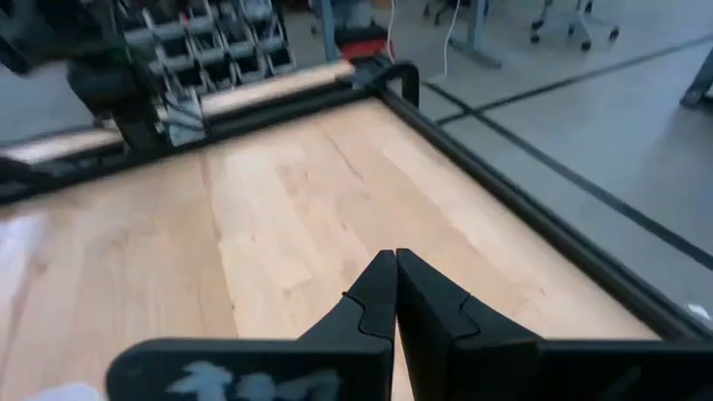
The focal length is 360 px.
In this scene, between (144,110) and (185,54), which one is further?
(185,54)

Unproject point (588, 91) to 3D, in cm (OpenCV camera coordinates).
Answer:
(161.0, -77.8, 249.7)

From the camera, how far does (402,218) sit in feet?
1.335

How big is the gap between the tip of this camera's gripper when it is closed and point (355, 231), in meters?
0.289

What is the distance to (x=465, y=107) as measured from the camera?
246.0 centimetres

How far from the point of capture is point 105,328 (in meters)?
0.329

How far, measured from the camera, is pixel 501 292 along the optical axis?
32.7cm

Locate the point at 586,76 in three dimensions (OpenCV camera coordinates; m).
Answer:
(1.709, -0.952, 2.676)

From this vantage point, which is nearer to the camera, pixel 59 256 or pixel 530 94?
pixel 59 256

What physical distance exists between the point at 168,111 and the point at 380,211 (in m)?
0.368

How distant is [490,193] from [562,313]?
161 mm

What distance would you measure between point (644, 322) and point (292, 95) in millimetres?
564

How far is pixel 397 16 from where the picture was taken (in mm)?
4147

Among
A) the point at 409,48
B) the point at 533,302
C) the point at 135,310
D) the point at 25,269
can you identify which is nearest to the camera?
the point at 533,302

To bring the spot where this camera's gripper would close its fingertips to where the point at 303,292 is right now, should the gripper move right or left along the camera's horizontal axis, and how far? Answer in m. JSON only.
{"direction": "left", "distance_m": 0.064}

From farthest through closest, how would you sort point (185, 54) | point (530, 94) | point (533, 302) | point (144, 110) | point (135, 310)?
1. point (530, 94)
2. point (185, 54)
3. point (144, 110)
4. point (135, 310)
5. point (533, 302)

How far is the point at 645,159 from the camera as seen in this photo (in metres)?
1.900

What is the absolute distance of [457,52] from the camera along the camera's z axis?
126.14 inches

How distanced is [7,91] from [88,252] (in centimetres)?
353.7

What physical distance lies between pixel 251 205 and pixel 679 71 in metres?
3.434

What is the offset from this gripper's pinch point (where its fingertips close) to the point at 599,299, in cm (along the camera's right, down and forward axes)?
(20.1, 6.6, 20.4)

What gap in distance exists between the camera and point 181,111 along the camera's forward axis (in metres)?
0.551

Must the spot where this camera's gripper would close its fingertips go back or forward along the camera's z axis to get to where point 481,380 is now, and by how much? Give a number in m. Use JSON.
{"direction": "back", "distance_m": 0.063}

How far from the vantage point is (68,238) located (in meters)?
0.423

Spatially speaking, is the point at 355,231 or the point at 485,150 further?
the point at 485,150

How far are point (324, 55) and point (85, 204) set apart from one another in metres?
2.677

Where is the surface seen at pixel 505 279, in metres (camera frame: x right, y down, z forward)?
(0.138, 0.072, 0.338)
